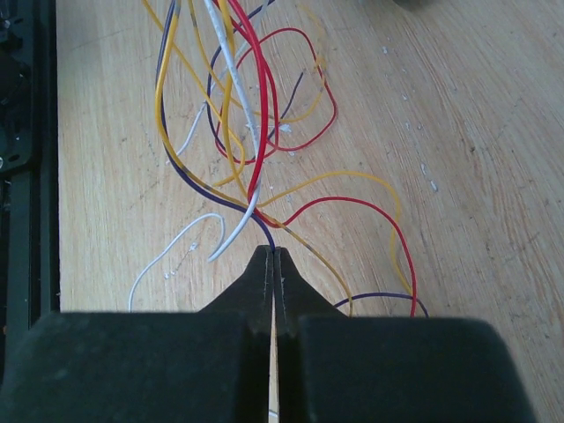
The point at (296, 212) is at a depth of 262 millimeters.
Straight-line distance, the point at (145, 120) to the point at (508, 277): 316 millimeters.
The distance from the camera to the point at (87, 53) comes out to 359 millimeters.
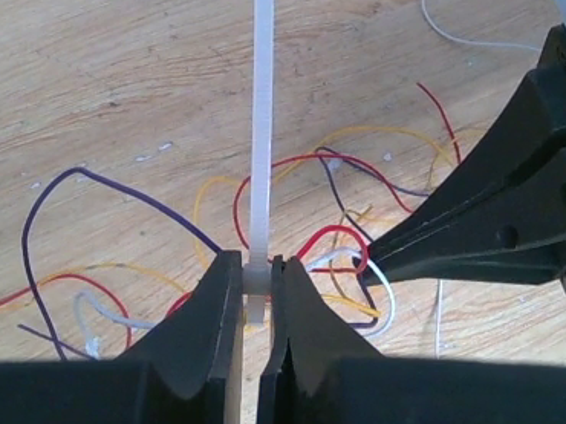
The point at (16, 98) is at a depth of 354 millimeters.
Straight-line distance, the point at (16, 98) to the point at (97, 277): 120 millimeters.
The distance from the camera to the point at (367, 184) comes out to 382 millimeters.
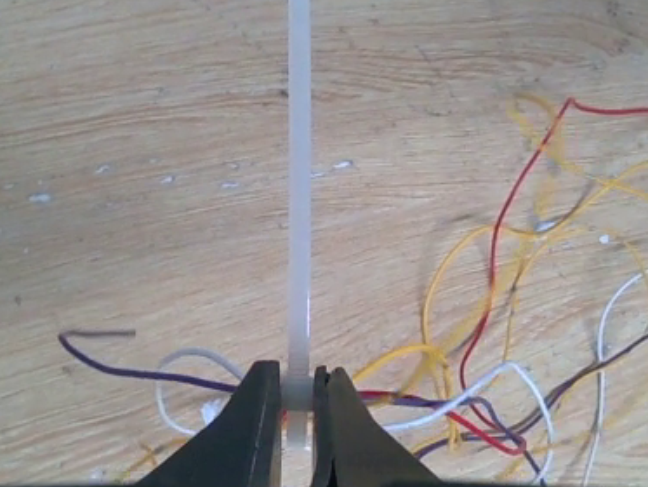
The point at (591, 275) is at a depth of 343 millimeters.
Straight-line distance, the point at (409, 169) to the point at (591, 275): 108 millimeters.
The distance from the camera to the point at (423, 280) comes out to 317 millimeters.
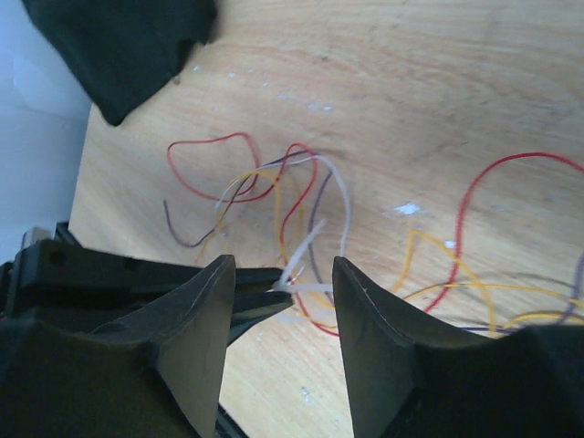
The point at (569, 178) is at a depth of 185 millimeters.
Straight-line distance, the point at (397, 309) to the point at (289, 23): 302 millimeters.
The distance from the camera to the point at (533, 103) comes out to 196 millimeters.
